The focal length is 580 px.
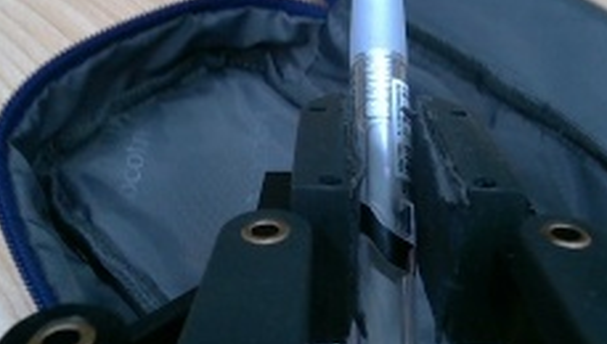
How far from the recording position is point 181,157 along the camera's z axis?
196mm

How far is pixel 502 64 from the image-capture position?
17.9 cm

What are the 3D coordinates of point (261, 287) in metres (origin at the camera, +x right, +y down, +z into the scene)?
(-0.005, 0.013, 0.065)

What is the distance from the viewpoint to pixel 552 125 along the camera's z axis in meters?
0.17

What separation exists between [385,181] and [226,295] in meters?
0.05

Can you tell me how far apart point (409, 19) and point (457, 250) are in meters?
0.13

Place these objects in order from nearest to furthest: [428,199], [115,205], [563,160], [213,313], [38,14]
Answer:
[213,313] < [428,199] < [563,160] < [115,205] < [38,14]

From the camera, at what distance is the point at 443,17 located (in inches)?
7.82

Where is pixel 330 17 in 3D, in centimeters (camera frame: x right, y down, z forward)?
(1.0, -5.5, 20.2)

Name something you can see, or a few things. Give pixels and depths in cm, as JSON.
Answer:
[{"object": "pen", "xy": [377, 33], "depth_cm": 12.5}]

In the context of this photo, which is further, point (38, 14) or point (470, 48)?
point (38, 14)

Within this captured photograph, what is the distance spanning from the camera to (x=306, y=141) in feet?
0.30

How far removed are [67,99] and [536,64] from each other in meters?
0.15

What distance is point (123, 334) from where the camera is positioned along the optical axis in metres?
0.06

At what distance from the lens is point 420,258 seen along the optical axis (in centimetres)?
9.6

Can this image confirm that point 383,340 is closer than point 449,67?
Yes

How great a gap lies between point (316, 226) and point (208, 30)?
13.5cm

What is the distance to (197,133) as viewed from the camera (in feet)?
0.66
